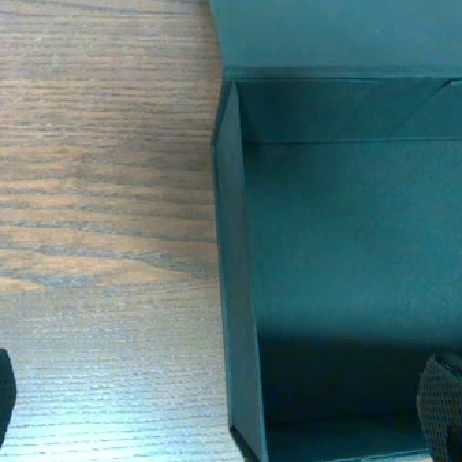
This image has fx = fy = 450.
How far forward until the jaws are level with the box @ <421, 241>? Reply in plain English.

Along where the gripper points, the separation between its tips and the box @ <421, 241> is 18.3 cm.

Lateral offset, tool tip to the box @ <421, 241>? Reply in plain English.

The side-to-side move that centers the gripper on the box @ <421, 241> is 13.7 cm to the right.

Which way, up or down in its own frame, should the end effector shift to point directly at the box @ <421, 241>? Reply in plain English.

In the end effector's frame, the vertical direction toward the box @ <421, 241> is down.

